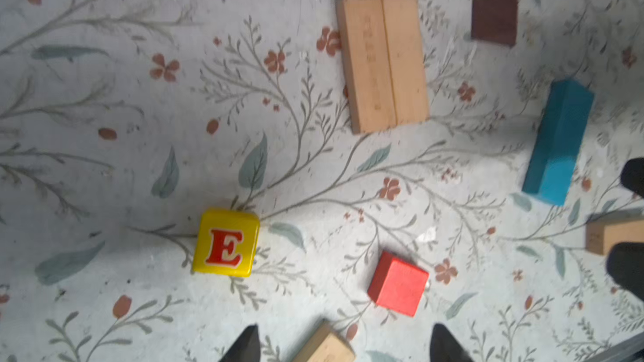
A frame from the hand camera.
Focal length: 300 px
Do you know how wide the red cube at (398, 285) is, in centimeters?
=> about 3.3cm
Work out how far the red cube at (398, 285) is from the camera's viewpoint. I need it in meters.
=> about 0.190m
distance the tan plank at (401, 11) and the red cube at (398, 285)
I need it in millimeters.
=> about 160mm
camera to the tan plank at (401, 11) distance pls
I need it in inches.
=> about 7.1in
